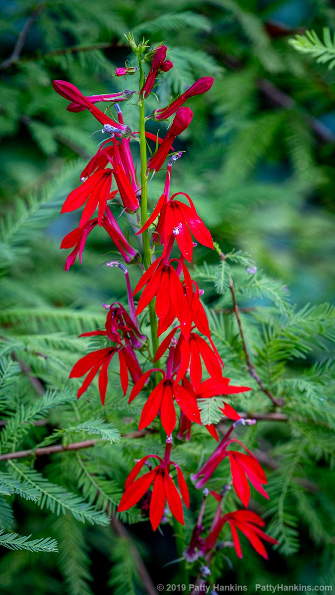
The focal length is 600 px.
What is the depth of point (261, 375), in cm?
30.7
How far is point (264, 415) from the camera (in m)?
0.315
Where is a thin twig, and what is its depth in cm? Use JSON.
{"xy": [245, 347], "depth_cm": 29.2}
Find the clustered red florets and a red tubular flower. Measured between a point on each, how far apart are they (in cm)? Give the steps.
Clustered red florets: at (168, 309), depth ≈ 22.8 cm
Red tubular flower: at (237, 469), depth ≈ 24.7 cm
Gap across the image ≈ 7.2 cm
Depth gap = 24.7 − 22.8 = 1.9 cm
Distance = √(gap across the image² + depth gap²) = √(7.2² + 1.9²) = 7.4 cm
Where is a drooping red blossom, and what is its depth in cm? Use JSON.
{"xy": [158, 490], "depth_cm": 23.8}
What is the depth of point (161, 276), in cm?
23.1
